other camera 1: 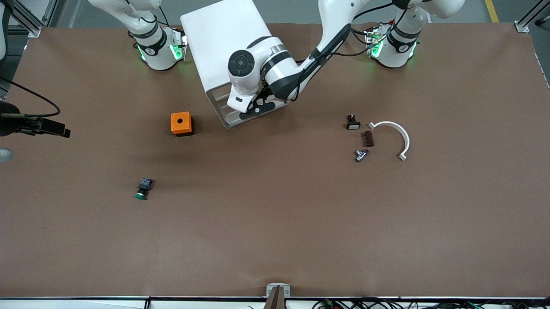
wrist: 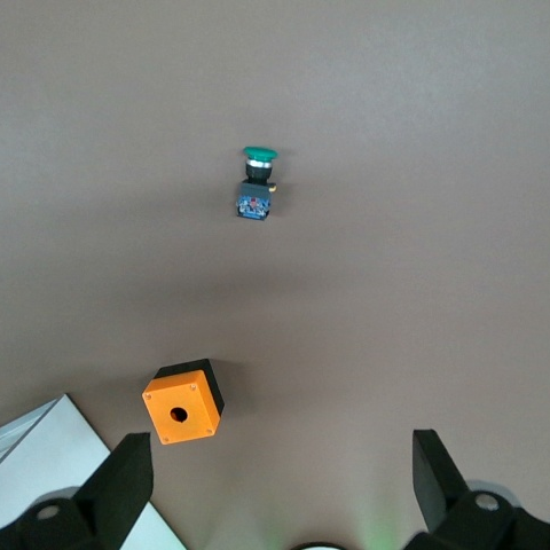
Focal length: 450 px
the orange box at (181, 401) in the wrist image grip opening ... 9.3 centimetres.
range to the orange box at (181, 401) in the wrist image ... 54.7 centimetres.
